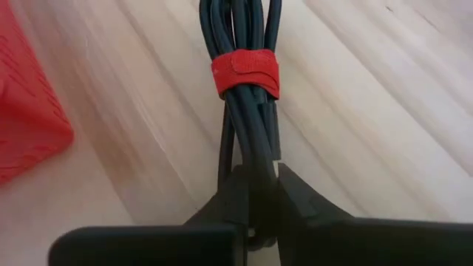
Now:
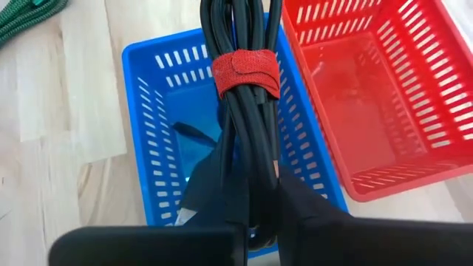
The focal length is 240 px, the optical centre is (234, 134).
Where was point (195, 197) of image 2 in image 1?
moved
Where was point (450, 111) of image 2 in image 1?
out of view
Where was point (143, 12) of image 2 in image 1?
out of view
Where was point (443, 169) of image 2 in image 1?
out of view
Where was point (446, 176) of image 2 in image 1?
out of view
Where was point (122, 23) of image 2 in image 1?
out of view
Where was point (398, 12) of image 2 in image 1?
out of view
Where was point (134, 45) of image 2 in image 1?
out of view
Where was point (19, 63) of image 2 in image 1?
out of view
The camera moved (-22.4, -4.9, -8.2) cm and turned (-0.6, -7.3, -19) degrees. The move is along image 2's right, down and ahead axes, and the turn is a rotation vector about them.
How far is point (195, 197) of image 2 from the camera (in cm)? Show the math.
In image 1: it moved, so can't triangulate
Estimated depth: about 11.9 cm
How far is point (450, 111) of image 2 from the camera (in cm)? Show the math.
In image 1: out of view, so can't triangulate
Estimated depth: about 17.7 cm
